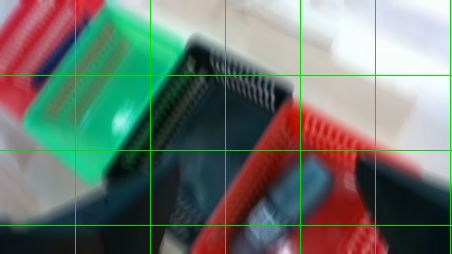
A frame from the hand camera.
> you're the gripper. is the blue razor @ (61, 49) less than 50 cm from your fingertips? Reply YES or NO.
YES
